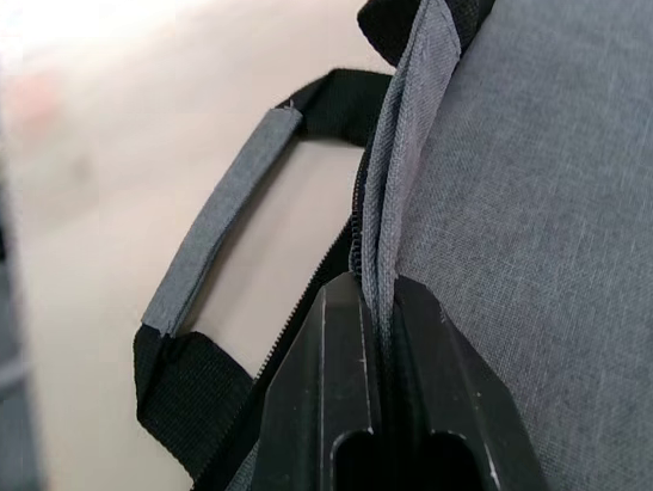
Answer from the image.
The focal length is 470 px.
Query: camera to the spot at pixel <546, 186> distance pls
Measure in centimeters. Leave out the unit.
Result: 11.5
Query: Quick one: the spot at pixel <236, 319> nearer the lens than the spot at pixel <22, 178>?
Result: Yes.
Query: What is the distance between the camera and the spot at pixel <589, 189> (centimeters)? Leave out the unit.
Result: 11.4
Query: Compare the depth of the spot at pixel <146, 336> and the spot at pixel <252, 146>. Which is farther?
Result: spot at pixel <252, 146>
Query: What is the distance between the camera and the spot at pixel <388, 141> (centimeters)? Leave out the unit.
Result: 9.2
